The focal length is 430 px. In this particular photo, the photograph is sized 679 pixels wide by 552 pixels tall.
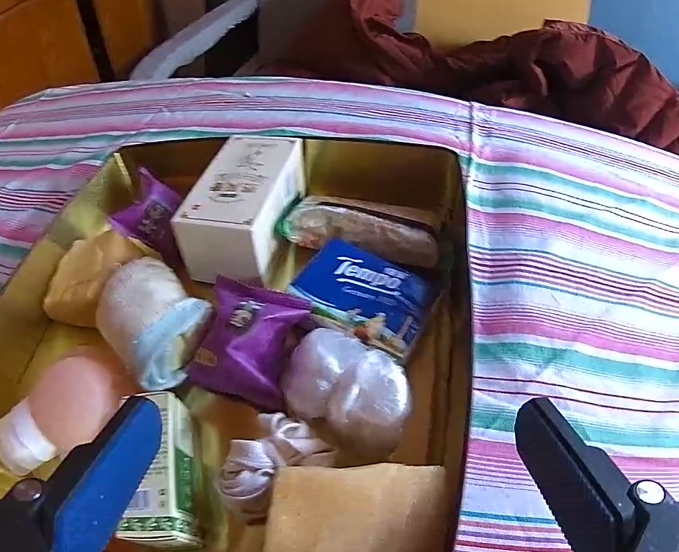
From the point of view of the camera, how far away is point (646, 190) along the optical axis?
1.068 feet

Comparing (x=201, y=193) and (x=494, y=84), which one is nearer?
(x=201, y=193)

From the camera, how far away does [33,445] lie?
16.6 cm

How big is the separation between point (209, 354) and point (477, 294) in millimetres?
167

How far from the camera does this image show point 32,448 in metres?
0.166

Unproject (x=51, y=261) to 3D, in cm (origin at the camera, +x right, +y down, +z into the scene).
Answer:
(-20.4, -1.0, 25.2)

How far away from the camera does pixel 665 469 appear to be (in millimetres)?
169

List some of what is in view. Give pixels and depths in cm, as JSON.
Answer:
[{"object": "blue Tempo tissue pack", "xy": [369, 296], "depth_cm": 21.5}, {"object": "yellow sponge", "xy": [355, 532], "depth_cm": 12.8}, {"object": "white box", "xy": [237, 206], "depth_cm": 22.8}, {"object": "green box", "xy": [171, 476], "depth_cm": 15.7}]

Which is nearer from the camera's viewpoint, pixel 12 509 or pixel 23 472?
pixel 12 509

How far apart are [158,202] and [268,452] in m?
0.177

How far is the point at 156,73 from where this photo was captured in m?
0.598

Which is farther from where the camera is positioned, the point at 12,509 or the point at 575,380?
the point at 575,380

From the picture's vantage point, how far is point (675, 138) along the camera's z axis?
44.8 centimetres

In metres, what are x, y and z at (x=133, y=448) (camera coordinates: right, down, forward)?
(-0.051, 0.042, 0.090)

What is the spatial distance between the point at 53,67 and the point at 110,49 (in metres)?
0.202

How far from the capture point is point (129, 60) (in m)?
1.051

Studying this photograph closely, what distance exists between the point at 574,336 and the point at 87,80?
4.100ft

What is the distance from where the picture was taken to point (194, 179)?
32.3 cm
